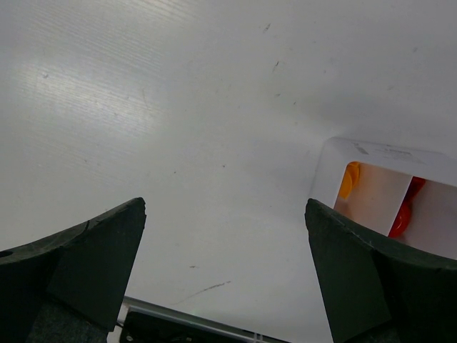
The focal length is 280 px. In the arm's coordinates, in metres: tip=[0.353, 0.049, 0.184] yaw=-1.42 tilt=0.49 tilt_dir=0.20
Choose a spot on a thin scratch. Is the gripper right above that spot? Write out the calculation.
Thin scratch: at (227, 282)
Where the gripper would land: (235, 128)
Gap right in the picture ≈ -0.013 m
Gap up in the picture ≈ -0.223 m
Picture right, in the arm's axes = (cos(yaw), sin(yaw)) = (cos(-1.42), sin(-1.42)) = (0.150, -0.989)
Picture up, in the arm's axes = (-sin(yaw), cos(yaw)) = (0.989, 0.150)
Move = gap right × picture right + gap up × picture up = -0.013 × (0.150, -0.989) + (-0.223) × (0.989, 0.150) = (-0.222, -0.021) m
Goal = tip + move = (0.353, 0.049) + (-0.222, -0.021) = (0.131, 0.028) m
Distance to move = √((-0.222)² + (-0.021)²) = 0.223 m
Lined up (within 0.02 m)? 0.223 ≥ 0.02, so no
